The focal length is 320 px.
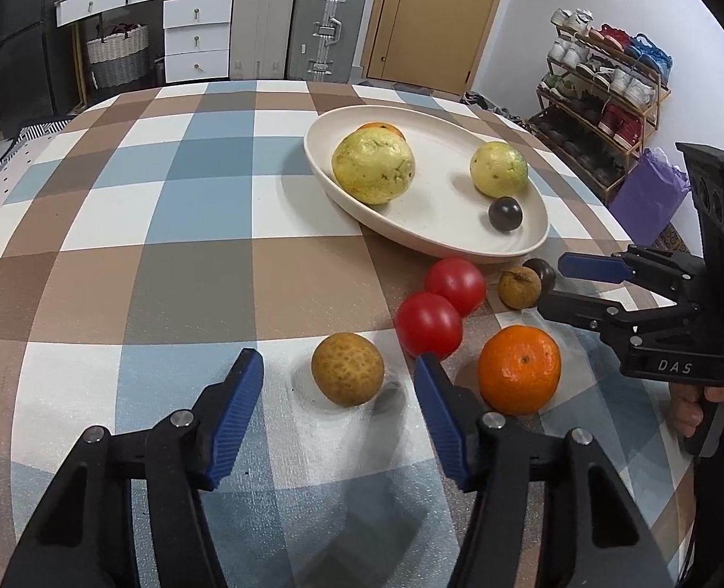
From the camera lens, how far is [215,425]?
7.3 cm

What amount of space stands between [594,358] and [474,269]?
0.12m

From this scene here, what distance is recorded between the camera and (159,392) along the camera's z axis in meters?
0.12

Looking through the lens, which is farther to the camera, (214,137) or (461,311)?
(214,137)

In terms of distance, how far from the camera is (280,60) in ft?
4.63

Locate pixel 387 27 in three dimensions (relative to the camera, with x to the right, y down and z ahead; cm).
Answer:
(23.8, -195.3, 173.7)

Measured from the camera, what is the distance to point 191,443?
2.61 inches

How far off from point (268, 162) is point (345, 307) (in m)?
0.15

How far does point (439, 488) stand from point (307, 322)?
0.349ft

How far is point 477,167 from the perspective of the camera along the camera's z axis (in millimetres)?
256

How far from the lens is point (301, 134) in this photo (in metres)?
0.28

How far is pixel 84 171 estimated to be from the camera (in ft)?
0.63

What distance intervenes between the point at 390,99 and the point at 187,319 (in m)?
0.43

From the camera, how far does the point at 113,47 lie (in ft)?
2.99

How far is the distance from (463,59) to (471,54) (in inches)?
3.61

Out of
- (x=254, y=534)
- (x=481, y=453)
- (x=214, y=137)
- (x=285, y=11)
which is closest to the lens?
(x=481, y=453)

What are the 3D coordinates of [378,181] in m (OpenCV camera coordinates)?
(0.011, -0.072, 0.196)

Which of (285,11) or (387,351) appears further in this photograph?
(285,11)

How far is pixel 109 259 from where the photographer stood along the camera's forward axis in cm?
15.1

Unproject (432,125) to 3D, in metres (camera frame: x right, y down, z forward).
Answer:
(0.082, -0.186, 0.315)

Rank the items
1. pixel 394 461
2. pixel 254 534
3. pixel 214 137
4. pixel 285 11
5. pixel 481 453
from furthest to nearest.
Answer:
pixel 285 11, pixel 214 137, pixel 394 461, pixel 254 534, pixel 481 453

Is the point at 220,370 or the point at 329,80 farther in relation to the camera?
the point at 329,80

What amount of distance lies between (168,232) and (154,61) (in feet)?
6.42
